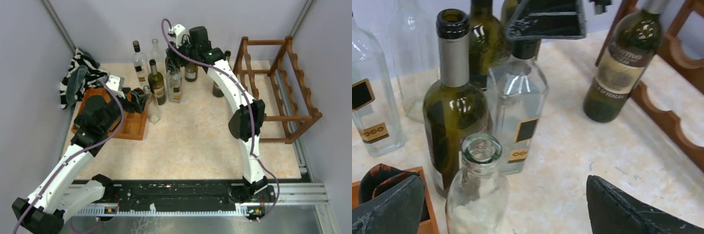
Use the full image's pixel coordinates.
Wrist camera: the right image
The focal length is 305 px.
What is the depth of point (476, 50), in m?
0.405
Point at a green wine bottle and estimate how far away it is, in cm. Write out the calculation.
Location: (623, 68)
Edges: (611, 35), (653, 58)
Size in the image = √((653 - 611)² + (58 - 35)²) = 48 px
Physical size ≈ 7.4 cm
Distance = focal length × physical size / size in the image = 305 × 7.4 / 48 = 47.0 cm
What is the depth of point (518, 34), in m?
0.291
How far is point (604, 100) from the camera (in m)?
0.553
